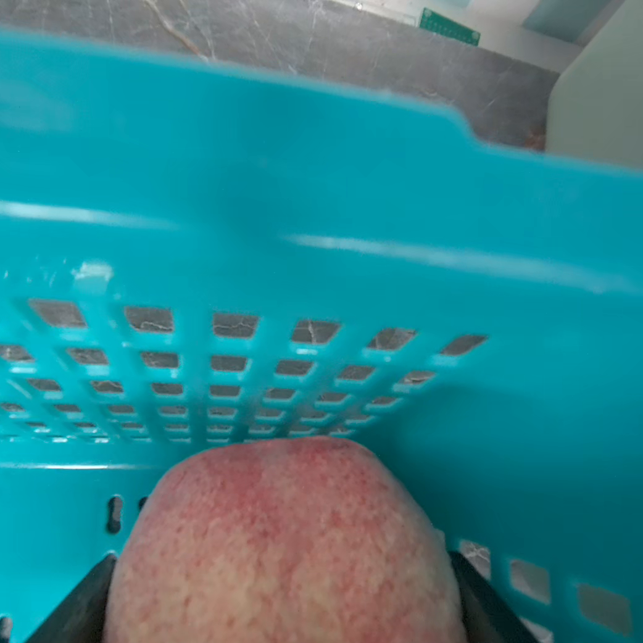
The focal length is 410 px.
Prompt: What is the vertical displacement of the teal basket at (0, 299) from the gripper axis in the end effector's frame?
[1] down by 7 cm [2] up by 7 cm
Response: [2] up by 7 cm

